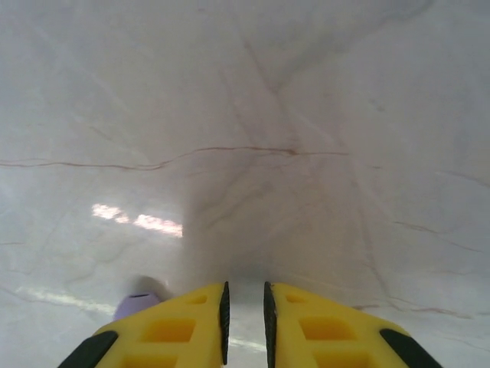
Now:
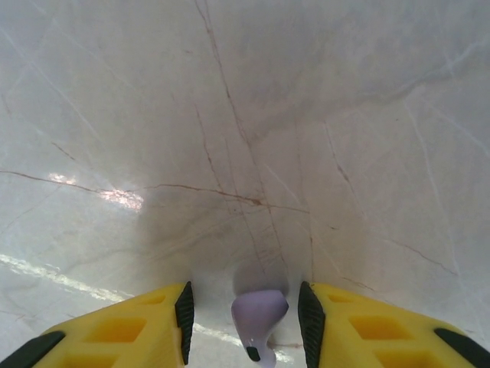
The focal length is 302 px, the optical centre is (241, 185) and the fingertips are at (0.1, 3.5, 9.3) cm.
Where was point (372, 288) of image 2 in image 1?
[432, 229]
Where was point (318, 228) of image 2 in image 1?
[360, 170]
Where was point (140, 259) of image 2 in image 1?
[185, 233]
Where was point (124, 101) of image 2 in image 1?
[149, 73]
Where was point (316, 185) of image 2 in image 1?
[350, 123]
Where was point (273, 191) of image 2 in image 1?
[307, 137]
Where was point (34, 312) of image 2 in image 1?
[94, 302]
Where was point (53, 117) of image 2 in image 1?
[88, 102]
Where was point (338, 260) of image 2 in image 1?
[387, 202]
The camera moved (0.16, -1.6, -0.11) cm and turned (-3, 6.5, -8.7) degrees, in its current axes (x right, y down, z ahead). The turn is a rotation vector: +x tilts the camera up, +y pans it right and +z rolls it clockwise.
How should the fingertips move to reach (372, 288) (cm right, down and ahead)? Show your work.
Match in image 1: (432, 229)
Lens distortion: small
Corrected for the turn = (432, 229) rotated by (3, -6.5, 8.7) degrees = (379, 235)
Shift in y = 235 - 288 = -53 px
Pixels from centre = 235 - 185 = 50 px
Depth = (focal length * move down - pixels from centre * move ahead) / shift = (302 * (-1.6) - 50 * (-0.11)) / (-53) = (-483.2 - (-5.5)) / (-53) = -477.7 / (-53) = 9.0 cm
Right of the camera = (x - centre x) * depth / focal length = (372 - 241) * 9.0 / 302 = 3.9 cm
Down from the camera = (y - centre y) * depth / focal length = (288 - 185) * 9.0 / 302 = 3.1 cm
Offset = (right, down, depth) - fingertips = (3.9, 3.1, 9.0) - (0.1, 3.5, 9.3) = (3.8, -0.4, -0.3) cm
If I closed now, would that point be between the fingertips? maybe
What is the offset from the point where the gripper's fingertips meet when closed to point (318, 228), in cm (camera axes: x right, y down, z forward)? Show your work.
Match in image 1: (360, 170)
Lens distortion: small
Corrected for the turn = (360, 170) rotated by (3, -6.5, 8.7) degrees = (324, 170)
Shift in y = 170 - 228 = -58 px
Pixels from centre = 170 - 185 = -15 px
Depth = (focal length * move down - pixels from centre * move ahead) / shift = (302 * (-1.6) - (-15) * (-0.11)) / (-58) = (-483.2 - 1.65) / (-58) = -484.85 / (-58) = 8.4 cm
Right of the camera = (x - centre x) * depth / focal length = (318 - 241) * 8.4 / 302 = 2.1 cm
Down from the camera = (y - centre y) * depth / focal length = (228 - 185) * 8.4 / 302 = 1.2 cm
Offset = (right, down, depth) - fingertips = (2.1, 1.2, 8.4) - (0.1, 3.5, 9.3) = (2.0, -2.3, -0.9) cm
If I closed now, would that point be between the fingertips? no
